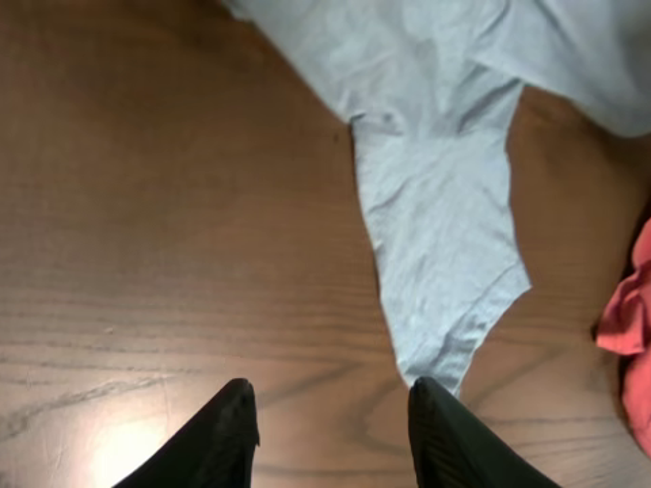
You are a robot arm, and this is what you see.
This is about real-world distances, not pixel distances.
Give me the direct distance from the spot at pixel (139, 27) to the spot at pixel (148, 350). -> ~16.8 centimeters.
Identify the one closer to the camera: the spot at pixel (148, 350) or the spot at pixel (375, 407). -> The spot at pixel (148, 350).
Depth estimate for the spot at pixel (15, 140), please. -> ~20.8 centimeters.
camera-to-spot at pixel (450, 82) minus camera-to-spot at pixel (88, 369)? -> ~7.4 centimeters.
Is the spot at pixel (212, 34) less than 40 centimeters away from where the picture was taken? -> Yes.
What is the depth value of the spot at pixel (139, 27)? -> ~22.5 centimeters.
